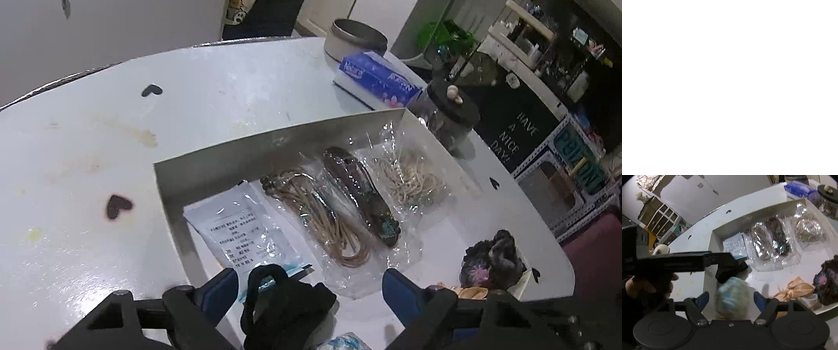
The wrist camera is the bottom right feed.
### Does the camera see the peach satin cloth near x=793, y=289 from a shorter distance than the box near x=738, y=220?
yes

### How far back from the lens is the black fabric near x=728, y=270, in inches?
9.0 in

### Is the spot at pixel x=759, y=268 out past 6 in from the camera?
yes

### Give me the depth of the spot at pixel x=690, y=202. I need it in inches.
36.4 in

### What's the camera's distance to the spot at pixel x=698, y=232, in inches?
18.8 in

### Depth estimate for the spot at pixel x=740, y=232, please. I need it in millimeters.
311 mm

